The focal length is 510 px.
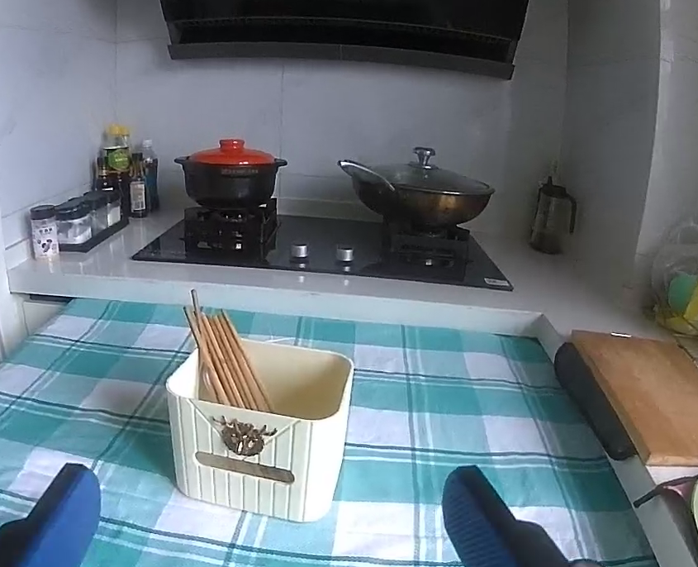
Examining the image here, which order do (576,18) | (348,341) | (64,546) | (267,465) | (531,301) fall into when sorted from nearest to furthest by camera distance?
(64,546) < (267,465) < (348,341) < (531,301) < (576,18)

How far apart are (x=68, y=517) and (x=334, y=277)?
0.857 m

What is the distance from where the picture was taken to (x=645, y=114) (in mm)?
870

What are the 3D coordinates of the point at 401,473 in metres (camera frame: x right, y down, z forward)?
(0.063, 0.208, 0.537)

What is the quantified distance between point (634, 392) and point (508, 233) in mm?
888

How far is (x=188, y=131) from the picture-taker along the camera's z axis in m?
1.338

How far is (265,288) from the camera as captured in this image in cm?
86.5

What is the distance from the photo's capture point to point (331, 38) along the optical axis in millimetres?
1168

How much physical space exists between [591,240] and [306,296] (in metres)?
0.727

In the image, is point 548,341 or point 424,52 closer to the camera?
point 548,341

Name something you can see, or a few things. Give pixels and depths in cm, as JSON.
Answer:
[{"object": "cloth-covered counter", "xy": [477, 375], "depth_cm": 75.3}, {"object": "wooden cutting board", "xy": [662, 397], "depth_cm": 57.7}]

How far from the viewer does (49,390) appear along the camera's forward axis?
0.599 meters

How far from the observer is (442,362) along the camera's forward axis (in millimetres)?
784

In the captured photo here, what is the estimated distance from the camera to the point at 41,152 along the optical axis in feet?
3.126

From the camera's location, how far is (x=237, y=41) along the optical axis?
1170 mm

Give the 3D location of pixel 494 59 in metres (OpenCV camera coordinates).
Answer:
(0.388, -0.574, 1.180)

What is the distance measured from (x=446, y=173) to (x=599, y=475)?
0.740 m

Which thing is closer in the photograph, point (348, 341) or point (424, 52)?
point (348, 341)
